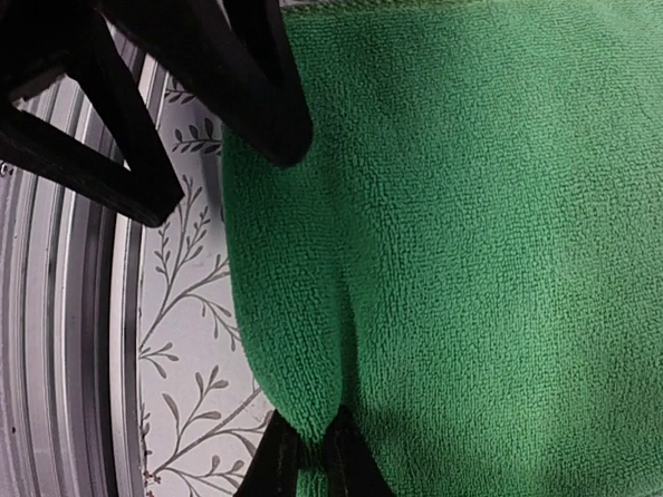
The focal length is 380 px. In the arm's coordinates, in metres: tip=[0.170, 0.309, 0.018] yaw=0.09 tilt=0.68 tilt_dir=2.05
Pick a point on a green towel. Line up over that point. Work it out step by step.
Green towel: at (448, 276)
Spot straight below the gripper: (312, 421)
Offset right in the image ~ 0.037 m
Offset up in the image ~ 0.038 m
Image right, in the arm's axes = (cos(yaw), sin(yaw)) = (cos(0.09), sin(0.09)) = (0.996, 0.090)
Image up, in the arm's axes = (-sin(yaw), cos(yaw)) = (-0.090, 0.996)
Move = offset right * image right + offset up * image up = 0.037 * (0.996, 0.090) + 0.038 * (-0.090, 0.996) = (0.033, 0.041) m
Goal = tip + move = (0.170, 0.309) + (0.033, 0.041) = (0.203, 0.350) m
Distance to move = sqrt(0.033**2 + 0.041**2) = 0.053 m
Lined up already (within 0.02 m)? 0.053 >= 0.02, so no
